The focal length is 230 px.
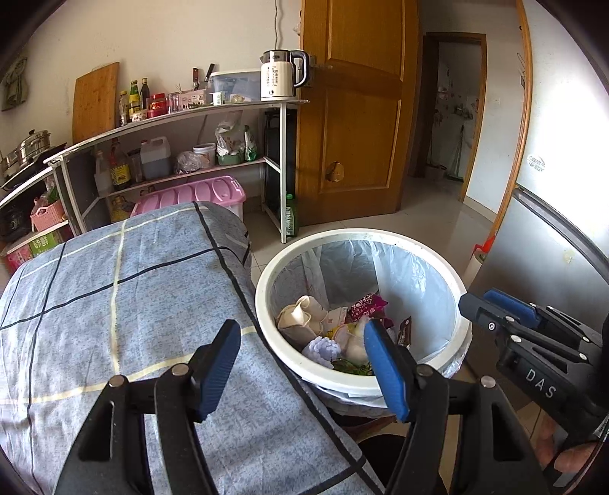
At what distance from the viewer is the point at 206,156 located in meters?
1.034

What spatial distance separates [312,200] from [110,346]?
3.959ft

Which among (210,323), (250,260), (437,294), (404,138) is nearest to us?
(210,323)

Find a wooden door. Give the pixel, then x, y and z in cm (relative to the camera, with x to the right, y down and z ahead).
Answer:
(358, 114), at (30.5, -78.4, 104.6)

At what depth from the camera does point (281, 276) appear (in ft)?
0.957

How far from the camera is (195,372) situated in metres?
0.072

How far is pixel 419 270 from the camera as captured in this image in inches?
11.66

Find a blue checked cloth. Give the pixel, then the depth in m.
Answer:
[126,305], 0.219 m

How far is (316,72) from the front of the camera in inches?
32.63

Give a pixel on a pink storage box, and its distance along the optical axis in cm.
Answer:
(198, 194), 95.1 cm

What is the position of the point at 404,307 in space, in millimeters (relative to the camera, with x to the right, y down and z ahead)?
(152, 67, 319)

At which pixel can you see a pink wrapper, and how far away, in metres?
[367,307], 0.310 metres

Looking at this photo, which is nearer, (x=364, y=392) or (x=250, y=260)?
(x=364, y=392)

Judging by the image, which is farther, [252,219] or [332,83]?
[252,219]

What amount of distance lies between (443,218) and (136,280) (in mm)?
1978

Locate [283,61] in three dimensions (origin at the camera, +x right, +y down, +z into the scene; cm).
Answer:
(-6.9, -77.9, 65.9)

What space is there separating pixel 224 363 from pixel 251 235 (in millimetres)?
1207

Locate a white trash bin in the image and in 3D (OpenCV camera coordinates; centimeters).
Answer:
[267,289], at (-3.7, 3.0, 25.0)

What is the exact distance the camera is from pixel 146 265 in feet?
0.910

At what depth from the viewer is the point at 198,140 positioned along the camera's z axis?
1.090m

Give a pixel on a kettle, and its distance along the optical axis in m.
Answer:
[280,76], 0.690 m

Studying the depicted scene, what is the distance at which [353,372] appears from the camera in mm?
232

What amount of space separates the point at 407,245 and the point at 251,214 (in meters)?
1.239
